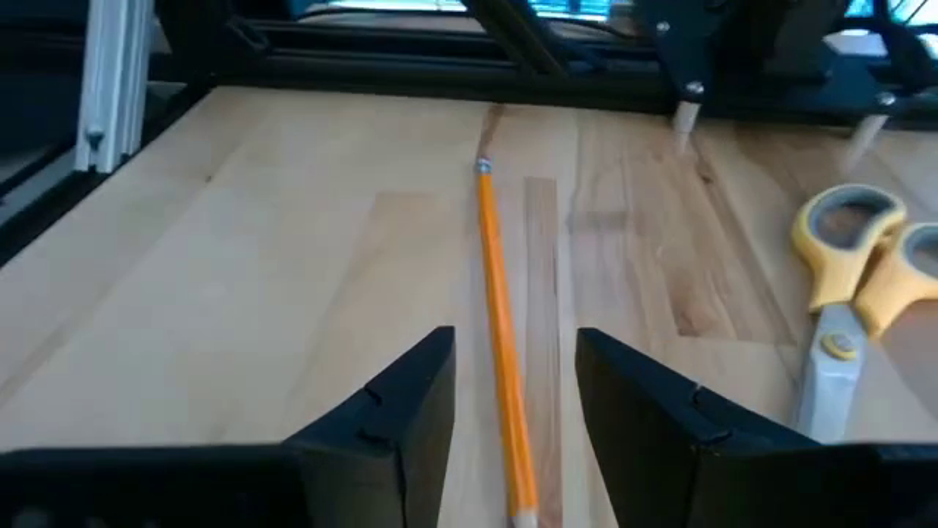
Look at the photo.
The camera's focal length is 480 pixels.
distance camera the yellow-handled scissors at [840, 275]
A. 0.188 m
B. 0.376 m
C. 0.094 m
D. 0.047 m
A.
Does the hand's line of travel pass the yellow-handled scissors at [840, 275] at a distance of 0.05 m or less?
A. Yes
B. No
B.
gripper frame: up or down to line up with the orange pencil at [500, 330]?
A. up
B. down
B.
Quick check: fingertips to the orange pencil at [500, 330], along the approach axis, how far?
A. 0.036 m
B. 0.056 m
B.
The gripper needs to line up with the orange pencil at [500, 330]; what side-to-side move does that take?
0.003 m to the left
